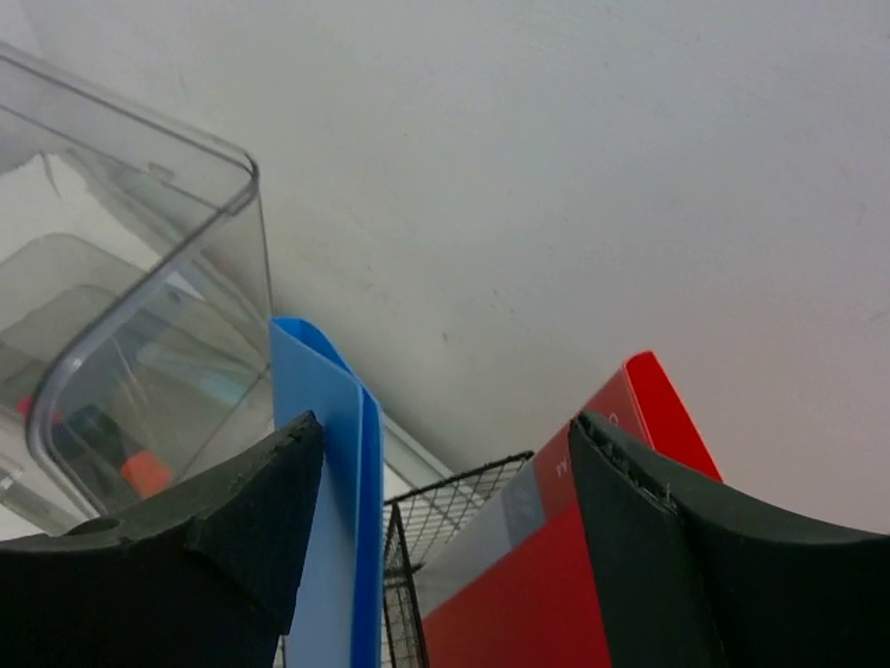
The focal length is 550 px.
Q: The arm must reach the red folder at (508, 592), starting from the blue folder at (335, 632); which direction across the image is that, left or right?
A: right
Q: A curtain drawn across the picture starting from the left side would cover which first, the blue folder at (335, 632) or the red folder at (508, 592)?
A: the blue folder
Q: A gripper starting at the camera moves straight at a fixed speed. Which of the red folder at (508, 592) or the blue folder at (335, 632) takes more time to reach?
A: the red folder
